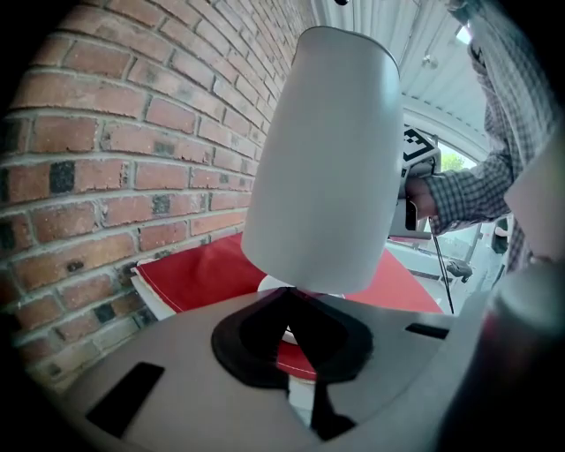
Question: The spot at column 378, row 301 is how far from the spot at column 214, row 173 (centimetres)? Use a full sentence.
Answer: Measured point to point, the spot at column 214, row 173 and the spot at column 378, row 301 are 47.2 centimetres apart.

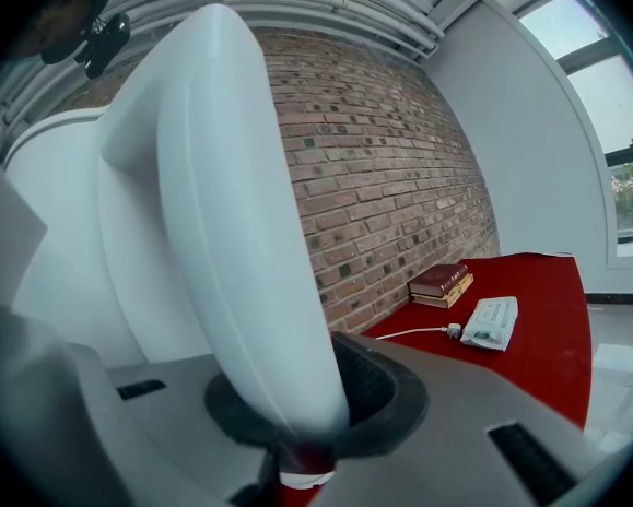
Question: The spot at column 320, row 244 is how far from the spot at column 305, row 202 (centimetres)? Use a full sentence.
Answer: Measured point to point, the spot at column 305, row 202 and the spot at column 320, row 244 are 14.1 centimetres apart.

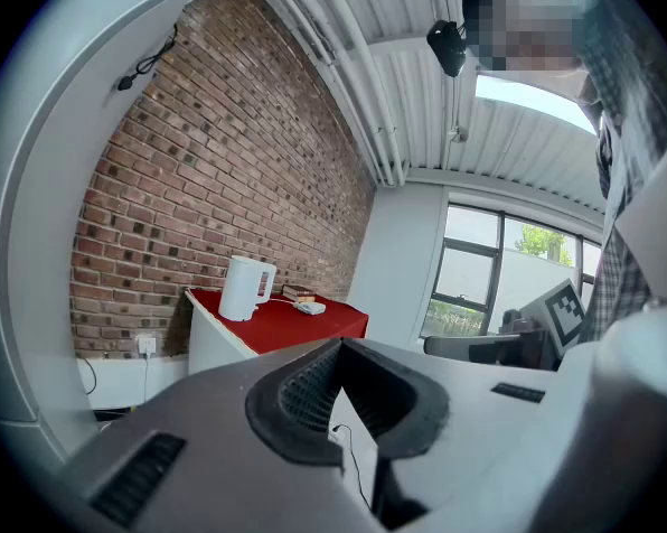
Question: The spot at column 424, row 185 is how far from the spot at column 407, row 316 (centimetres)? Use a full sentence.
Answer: Measured point to point, the spot at column 407, row 316 and the spot at column 424, row 185 are 197.0 centimetres apart.

